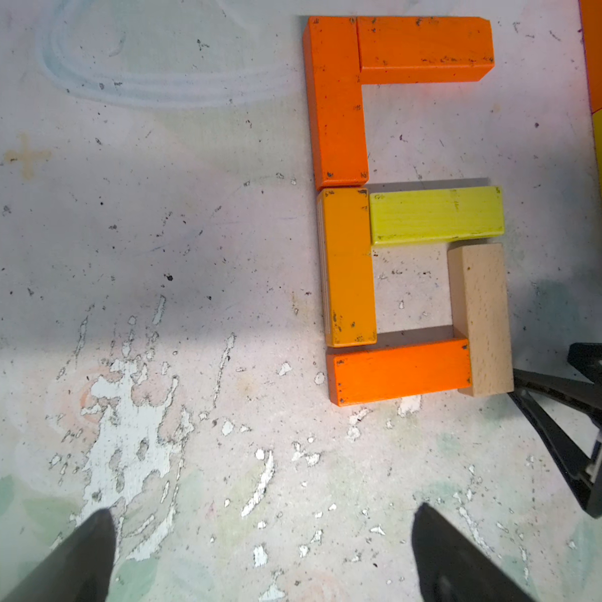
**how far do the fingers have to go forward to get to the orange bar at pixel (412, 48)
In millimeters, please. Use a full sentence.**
The forward distance from the fingertips along the gripper's axis to the orange bar at pixel (412, 48) is 184 millimeters.

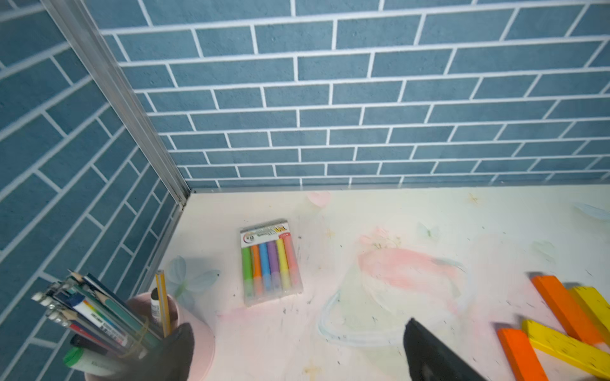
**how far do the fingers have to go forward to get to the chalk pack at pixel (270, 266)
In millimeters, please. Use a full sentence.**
The forward distance from the fingertips along the gripper's axis to the chalk pack at pixel (270, 266) is 236 millimeters.

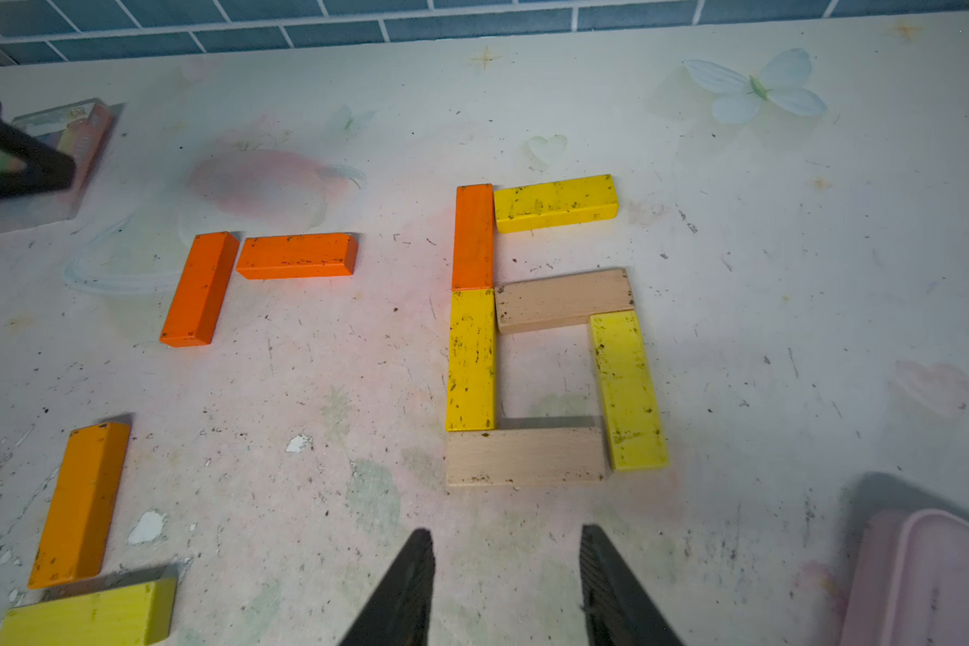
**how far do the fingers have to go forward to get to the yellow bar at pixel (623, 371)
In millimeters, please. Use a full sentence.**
The forward distance from the fingertips along the gripper's axis to the yellow bar at pixel (623, 371) is 126 millimeters.

